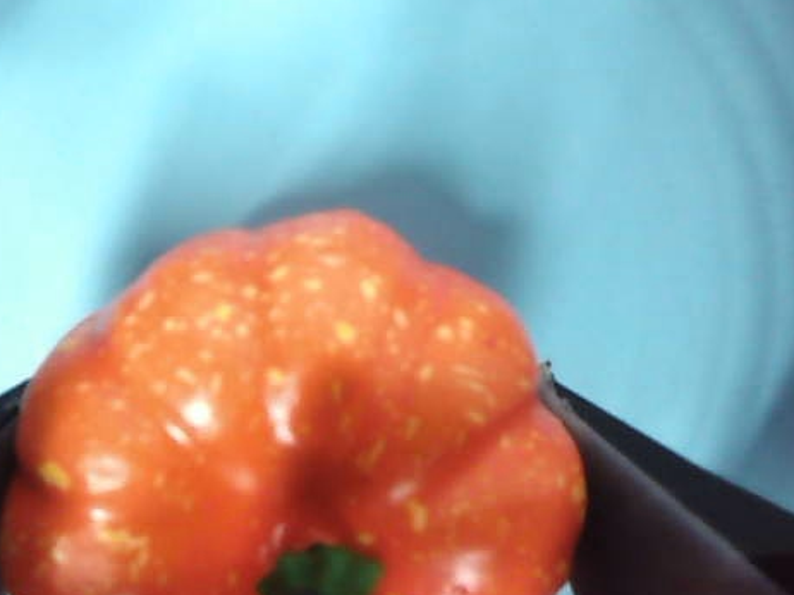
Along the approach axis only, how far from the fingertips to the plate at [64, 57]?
I'd say 1.5 inches.
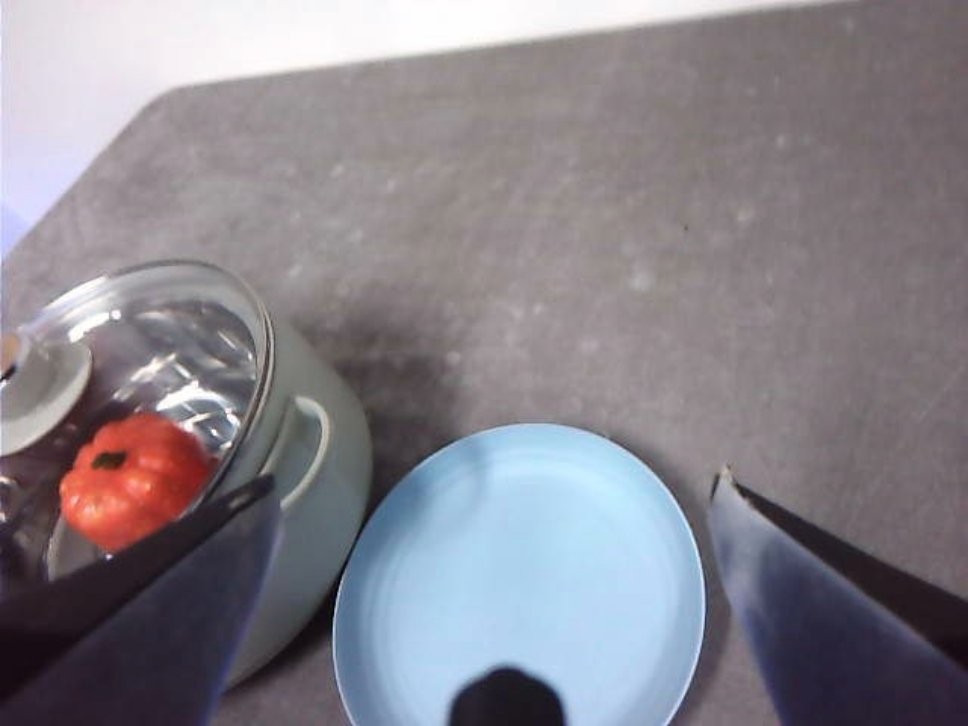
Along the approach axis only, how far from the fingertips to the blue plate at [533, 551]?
I'd say 8.3 inches.
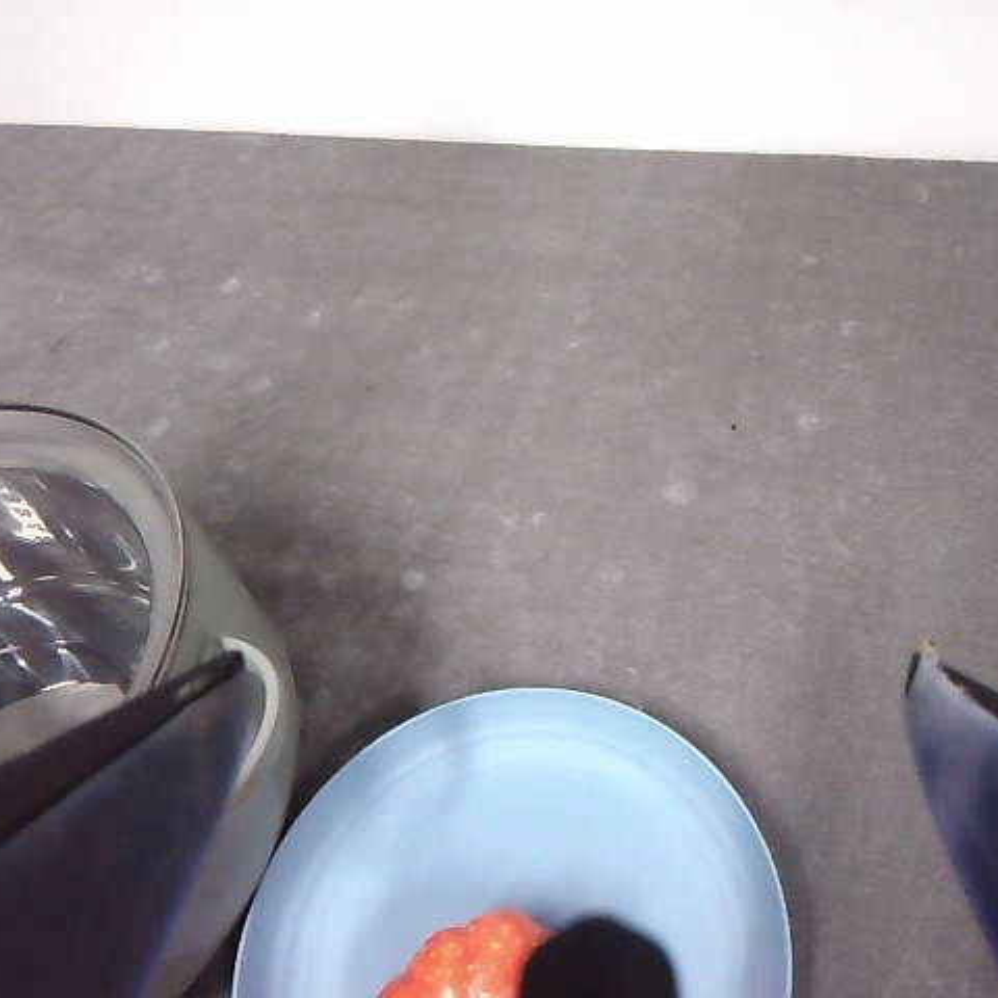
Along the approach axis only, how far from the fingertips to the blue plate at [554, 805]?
I'd say 8.0 inches.
